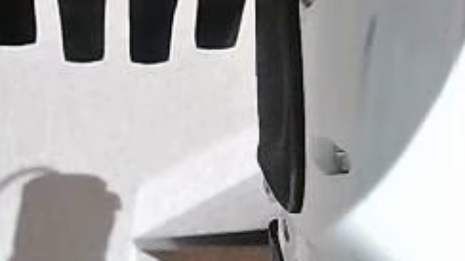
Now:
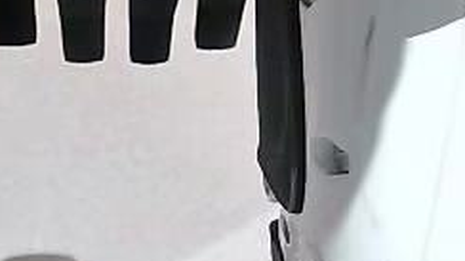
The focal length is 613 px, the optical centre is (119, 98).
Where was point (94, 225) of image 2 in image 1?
[106, 116]
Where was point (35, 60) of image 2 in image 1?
out of view
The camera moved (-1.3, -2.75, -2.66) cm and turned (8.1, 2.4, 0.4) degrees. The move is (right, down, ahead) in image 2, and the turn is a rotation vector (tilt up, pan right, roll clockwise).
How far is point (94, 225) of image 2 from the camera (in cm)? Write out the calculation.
Same point in image 1: (106, 116)
Lens distortion: small
Corrected for the turn = (106, 116) rotated by (-8.1, -2.4, -0.4) degrees = (80, 204)
Disparity in y = 204 − 225 = -21 px
Pixels from centre = 204 − 98 = 106 px
Depth = (focal length × move down − pixels from centre × move ahead) ÷ disparity = (613 × (-2.75) − 106 × (-2.66)) ÷ (-21) = (-1685.75 − (-281.96)) ÷ (-21) = -1403.79 ÷ (-21) = 66.8 cm
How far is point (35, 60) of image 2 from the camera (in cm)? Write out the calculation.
Same point in image 1: out of view, so can't triangulate
Depth by eye ≈ 74.8 cm
